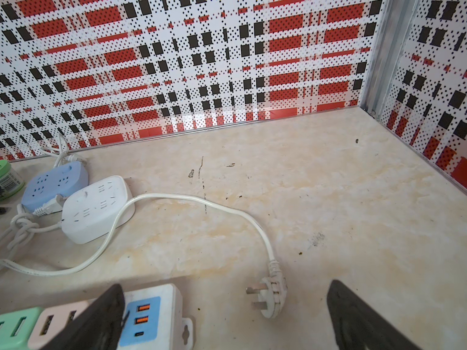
Should a stitched panorama frame go on the right or left edge to reveal more space on the side of the gripper opposite the white power strip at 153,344?
right
If you set aside whichever of the white power strip and the white socket block at 92,206 is farther from the camera, is the white power strip what remains?
yes
Would the white power strip need a longer hook than the white socket block at 92,206 to pull it in to the camera?
no
Were the photo printed and hung upside down on a wall, which of the white power strip or the white socket block at 92,206 would be seen nearer the floor?
the white socket block
